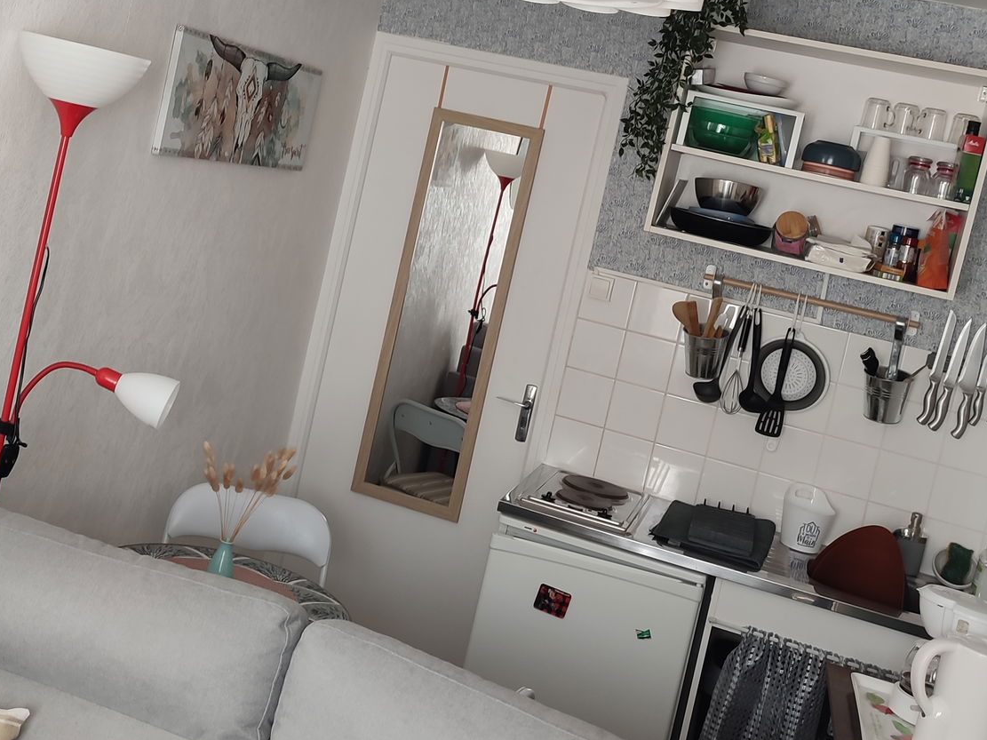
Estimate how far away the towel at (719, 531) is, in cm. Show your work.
Opposite edges: (660, 519), (770, 548)
Physical size ≈ 29.1 cm
Size in pixels = √((770 − 660)² + (548 − 519)²) = 114 px
Focal length ≈ 1370 px
Distance from the camera = focal length × physical size / size in pixels = 1370 × 29.1 / 114 = 349.7 cm
